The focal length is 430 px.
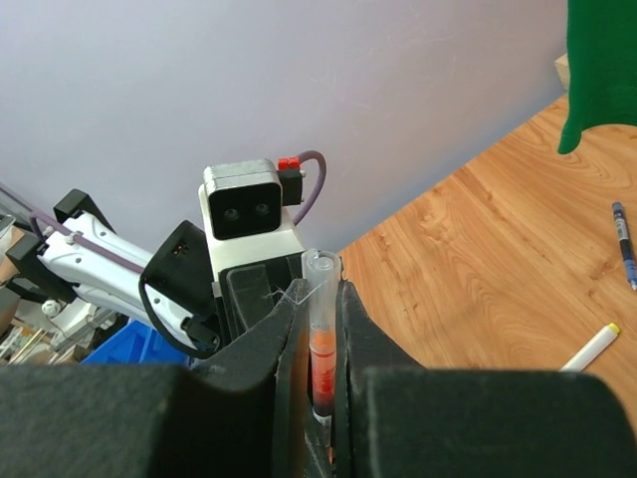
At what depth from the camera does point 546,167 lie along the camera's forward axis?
57.8cm

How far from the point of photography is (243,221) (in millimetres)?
256

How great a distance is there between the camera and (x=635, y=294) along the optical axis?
390mm

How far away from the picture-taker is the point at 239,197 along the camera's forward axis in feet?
0.792

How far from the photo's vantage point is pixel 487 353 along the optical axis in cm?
44.8

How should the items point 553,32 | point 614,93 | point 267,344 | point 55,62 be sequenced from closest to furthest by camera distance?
point 267,344, point 614,93, point 55,62, point 553,32

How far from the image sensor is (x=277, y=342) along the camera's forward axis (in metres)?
0.092

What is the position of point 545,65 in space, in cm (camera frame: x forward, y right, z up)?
(66.6, 36.8, 28.1)

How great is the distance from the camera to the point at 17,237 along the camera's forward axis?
0.679 m

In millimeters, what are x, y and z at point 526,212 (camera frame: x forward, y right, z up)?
(547, 273, 35)

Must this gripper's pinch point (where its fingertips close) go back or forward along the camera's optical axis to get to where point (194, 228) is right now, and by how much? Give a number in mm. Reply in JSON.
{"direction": "forward", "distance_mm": 176}

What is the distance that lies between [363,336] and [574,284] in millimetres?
431

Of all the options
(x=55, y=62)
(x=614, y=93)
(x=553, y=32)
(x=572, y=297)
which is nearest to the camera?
(x=614, y=93)

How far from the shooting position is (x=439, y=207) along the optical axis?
66.6cm

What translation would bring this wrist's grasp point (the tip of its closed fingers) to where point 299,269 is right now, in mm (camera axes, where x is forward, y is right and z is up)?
(95, -13, 1)

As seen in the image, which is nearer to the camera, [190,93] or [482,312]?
[482,312]

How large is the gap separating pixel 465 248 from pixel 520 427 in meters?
0.573

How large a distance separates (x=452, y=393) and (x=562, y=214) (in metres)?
0.557

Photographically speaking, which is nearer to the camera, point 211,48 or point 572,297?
point 572,297

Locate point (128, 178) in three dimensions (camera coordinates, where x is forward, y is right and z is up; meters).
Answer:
(0.692, -0.299, 0.095)

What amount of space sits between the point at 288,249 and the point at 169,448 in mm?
232

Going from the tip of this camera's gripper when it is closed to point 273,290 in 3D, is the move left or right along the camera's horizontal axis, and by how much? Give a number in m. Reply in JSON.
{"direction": "left", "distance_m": 0.028}

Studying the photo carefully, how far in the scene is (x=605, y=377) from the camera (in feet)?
1.178

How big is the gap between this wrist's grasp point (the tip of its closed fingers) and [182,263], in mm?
190

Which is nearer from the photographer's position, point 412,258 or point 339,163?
point 412,258

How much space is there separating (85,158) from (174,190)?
0.135 meters

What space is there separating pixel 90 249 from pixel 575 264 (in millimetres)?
502
